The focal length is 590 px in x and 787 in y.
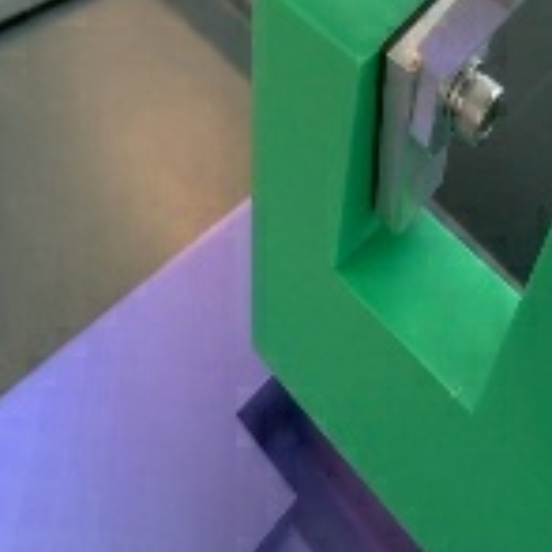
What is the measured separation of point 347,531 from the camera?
10.04 inches

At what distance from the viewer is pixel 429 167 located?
13.1cm

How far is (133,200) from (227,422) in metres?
0.155

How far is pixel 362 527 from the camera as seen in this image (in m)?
0.257

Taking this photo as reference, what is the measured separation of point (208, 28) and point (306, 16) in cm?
34.3

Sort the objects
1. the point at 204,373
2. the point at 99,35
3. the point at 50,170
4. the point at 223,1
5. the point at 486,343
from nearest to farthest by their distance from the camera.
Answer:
the point at 486,343 < the point at 204,373 < the point at 50,170 < the point at 99,35 < the point at 223,1

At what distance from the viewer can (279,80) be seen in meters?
0.127

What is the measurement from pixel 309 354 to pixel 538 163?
0.228 meters

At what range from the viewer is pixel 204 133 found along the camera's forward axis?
0.383m

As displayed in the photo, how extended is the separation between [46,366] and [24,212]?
0.127 metres

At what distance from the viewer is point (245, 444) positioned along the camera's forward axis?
22.8 cm

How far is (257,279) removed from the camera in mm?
168

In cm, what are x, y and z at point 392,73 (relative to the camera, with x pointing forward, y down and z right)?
(11.0, -2.9, 2.2)

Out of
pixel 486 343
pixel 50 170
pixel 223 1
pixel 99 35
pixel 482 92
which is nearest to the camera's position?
pixel 482 92

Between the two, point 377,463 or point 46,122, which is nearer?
point 377,463

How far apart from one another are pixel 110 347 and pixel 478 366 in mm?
160

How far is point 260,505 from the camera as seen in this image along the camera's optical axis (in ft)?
0.712

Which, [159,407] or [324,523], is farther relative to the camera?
[324,523]

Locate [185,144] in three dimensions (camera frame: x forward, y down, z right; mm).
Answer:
(377, -63, -57)

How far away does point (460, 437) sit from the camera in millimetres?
130

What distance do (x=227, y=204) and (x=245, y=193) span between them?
0.54 inches

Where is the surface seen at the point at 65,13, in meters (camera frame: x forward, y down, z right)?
(0.428, -0.142, -0.150)

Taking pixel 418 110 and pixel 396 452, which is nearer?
pixel 418 110
